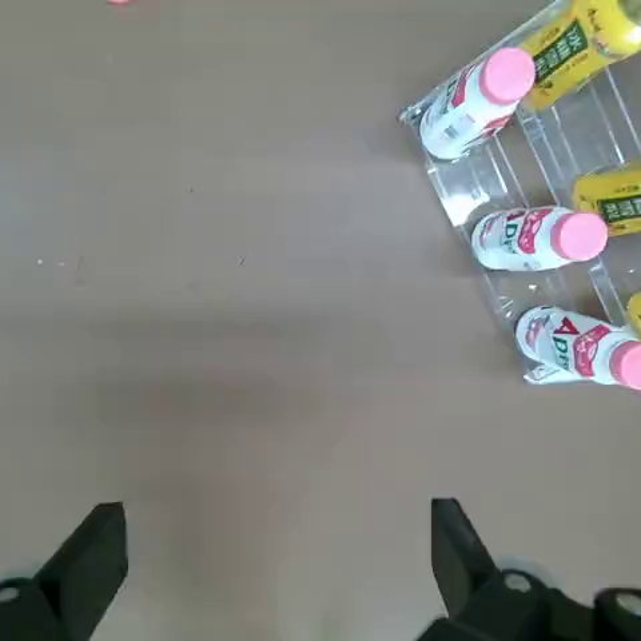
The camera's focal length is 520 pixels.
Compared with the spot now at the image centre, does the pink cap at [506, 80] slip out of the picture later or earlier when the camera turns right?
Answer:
later
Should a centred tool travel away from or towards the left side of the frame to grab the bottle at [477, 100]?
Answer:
away from
